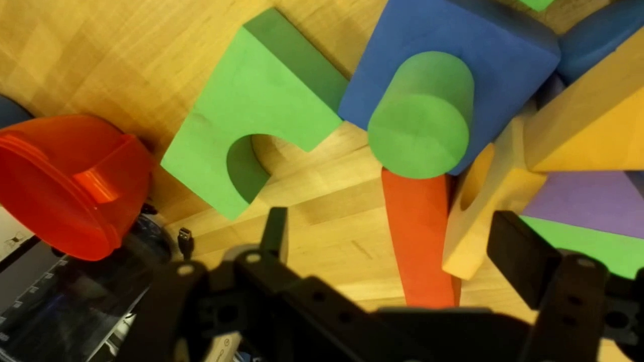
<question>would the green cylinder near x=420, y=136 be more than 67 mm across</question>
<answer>Nope.</answer>
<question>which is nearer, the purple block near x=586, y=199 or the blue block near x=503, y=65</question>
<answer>blue block</answer>
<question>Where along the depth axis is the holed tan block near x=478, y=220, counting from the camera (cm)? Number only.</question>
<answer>16.8</answer>
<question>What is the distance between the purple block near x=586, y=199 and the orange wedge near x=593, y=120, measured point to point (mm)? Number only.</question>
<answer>84</answer>
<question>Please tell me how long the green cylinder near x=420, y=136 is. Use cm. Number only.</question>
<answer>5.6</answer>
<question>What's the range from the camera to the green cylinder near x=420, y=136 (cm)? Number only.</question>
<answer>14.0</answer>
